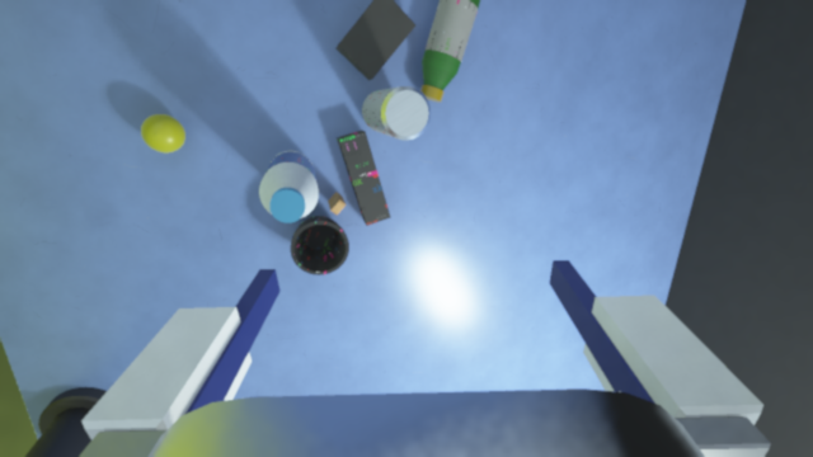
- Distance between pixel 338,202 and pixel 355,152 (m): 0.067
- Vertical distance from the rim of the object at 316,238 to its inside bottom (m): 0.057
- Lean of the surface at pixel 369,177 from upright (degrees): 90
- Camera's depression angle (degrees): 66
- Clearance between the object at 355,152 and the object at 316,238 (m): 0.031
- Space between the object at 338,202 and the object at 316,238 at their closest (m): 0.010
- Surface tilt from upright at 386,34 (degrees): 90
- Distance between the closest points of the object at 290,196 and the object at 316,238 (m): 0.027
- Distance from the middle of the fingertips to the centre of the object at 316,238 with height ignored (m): 0.121
